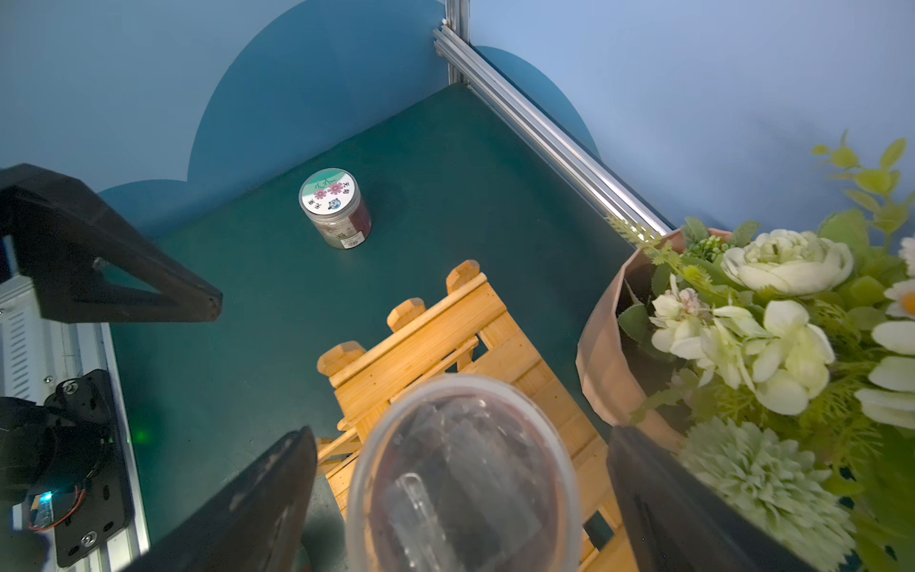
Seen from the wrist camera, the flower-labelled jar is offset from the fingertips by 18 centimetres to the left.
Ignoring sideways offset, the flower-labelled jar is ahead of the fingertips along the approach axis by 38 centimetres.
